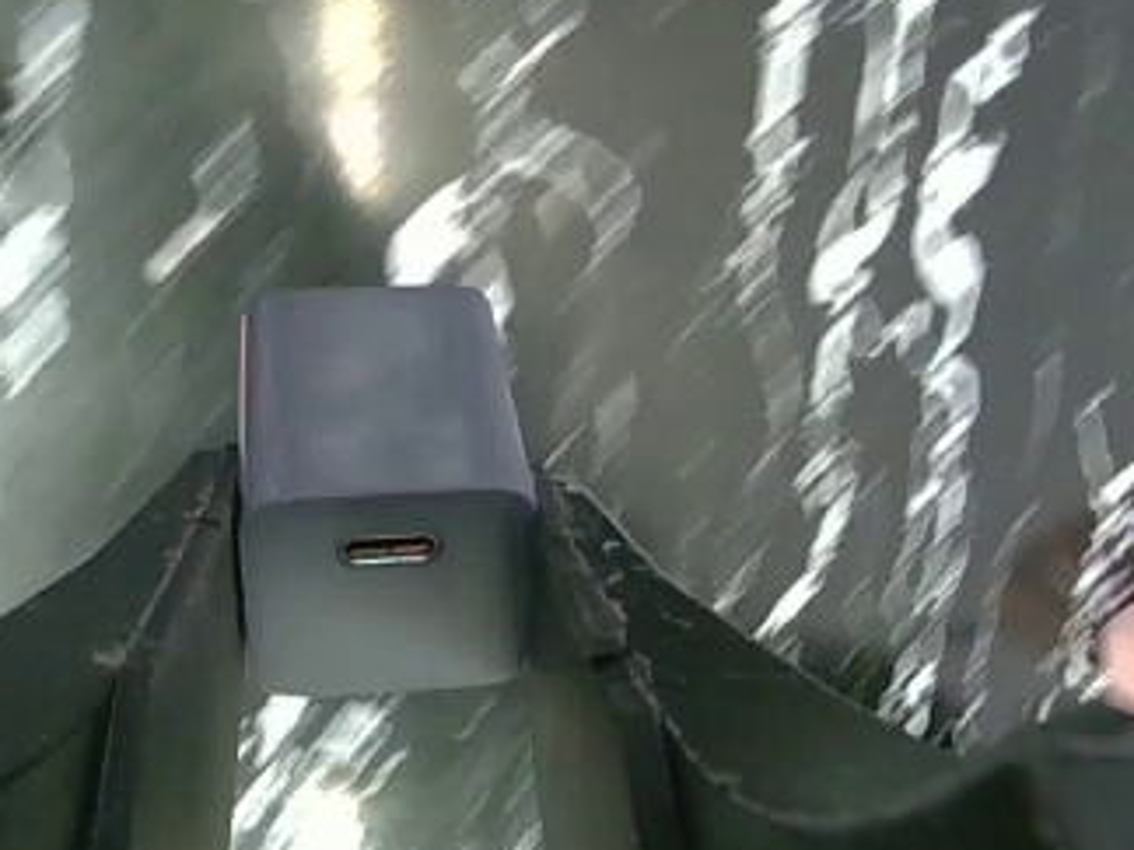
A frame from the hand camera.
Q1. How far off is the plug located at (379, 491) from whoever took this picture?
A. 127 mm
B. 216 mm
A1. A

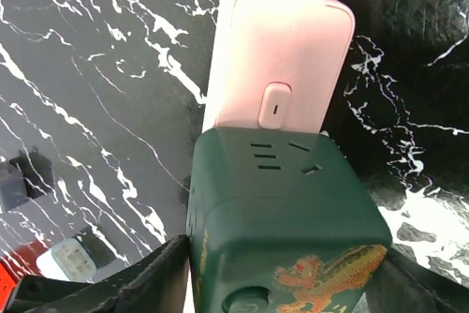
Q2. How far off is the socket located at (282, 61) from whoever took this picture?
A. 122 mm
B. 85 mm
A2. A

